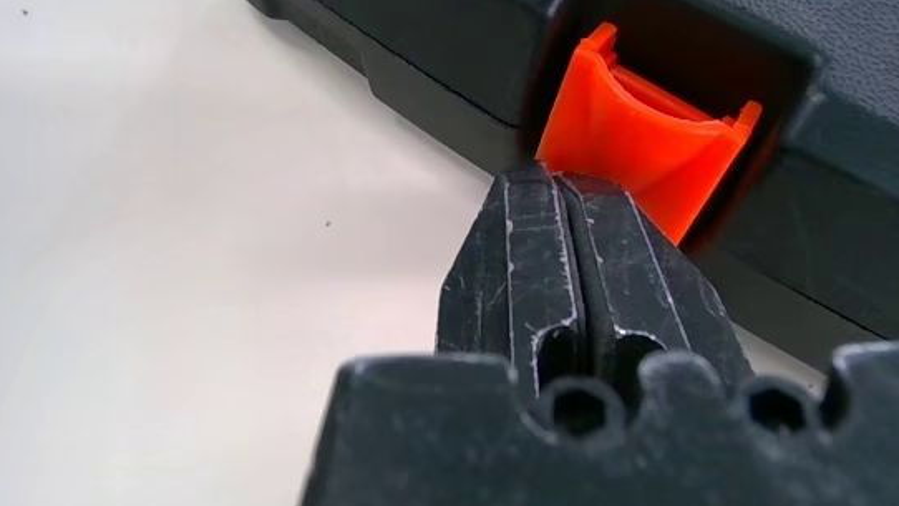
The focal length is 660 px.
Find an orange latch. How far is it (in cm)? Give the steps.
Location: (642, 140)
Opposite edges: (562, 83), (724, 178)
Apparent size = sqrt((724 - 562)^2 + (178 - 83)^2) = 188 px
Actual size: about 2.6 cm
Depth = focal length * actual size / apparent size = 660 * 2.6 / 188 = 9.1 cm
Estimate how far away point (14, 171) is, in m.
0.137
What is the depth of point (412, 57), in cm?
12.1
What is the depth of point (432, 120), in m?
0.135
